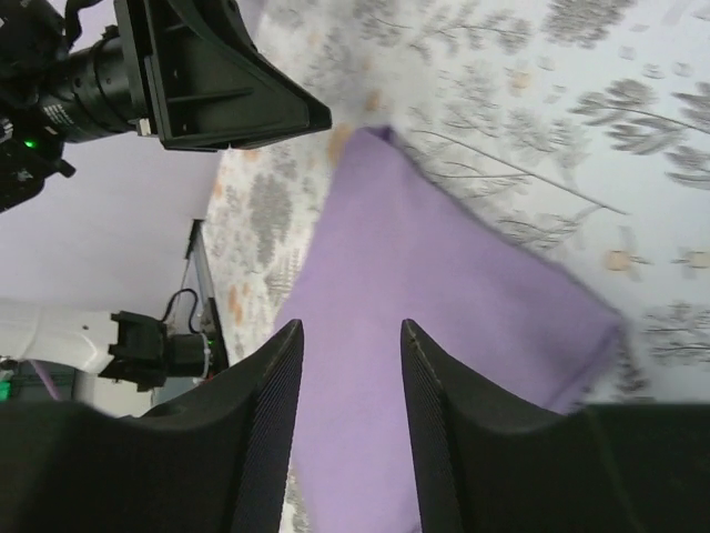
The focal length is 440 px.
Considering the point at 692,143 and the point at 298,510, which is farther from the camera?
the point at 298,510

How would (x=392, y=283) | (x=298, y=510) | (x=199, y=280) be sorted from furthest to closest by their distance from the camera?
(x=199, y=280) > (x=298, y=510) > (x=392, y=283)

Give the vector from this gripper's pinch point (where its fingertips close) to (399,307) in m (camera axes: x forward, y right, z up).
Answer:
(0.121, 0.029, -0.003)

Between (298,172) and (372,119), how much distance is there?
131 millimetres

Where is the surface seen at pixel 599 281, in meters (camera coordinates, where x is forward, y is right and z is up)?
(0.176, 0.099, -0.004)

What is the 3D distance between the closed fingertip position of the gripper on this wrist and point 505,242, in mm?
108

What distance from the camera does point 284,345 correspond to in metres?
0.115

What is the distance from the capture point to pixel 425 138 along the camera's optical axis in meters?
0.280

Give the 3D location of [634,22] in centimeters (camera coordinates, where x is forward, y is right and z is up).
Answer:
(17.4, 11.3, 10.1)

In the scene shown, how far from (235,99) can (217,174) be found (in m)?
0.539

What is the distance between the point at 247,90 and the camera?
0.232 m

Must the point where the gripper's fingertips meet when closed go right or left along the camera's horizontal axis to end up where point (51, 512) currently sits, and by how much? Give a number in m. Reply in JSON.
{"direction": "left", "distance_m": 0.022}

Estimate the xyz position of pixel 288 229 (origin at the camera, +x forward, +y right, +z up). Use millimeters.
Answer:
(453, -69, 44)

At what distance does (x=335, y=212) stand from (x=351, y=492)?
0.200m

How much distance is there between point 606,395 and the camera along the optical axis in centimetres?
16.9

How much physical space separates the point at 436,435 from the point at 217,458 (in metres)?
0.043

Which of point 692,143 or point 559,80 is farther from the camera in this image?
point 559,80

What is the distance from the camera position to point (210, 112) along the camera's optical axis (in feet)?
0.791

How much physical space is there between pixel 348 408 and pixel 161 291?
73.5 cm

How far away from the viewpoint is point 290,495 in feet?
1.282

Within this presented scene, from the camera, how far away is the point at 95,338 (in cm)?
52.8

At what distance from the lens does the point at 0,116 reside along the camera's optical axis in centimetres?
27.3

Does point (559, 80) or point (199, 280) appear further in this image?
point (199, 280)

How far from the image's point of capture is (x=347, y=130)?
367 mm

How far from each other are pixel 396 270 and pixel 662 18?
0.570ft

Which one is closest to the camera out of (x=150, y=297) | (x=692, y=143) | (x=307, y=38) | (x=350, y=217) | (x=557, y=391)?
(x=692, y=143)

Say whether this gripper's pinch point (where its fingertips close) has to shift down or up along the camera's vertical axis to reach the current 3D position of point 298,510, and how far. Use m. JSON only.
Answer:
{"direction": "down", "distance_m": 0.187}
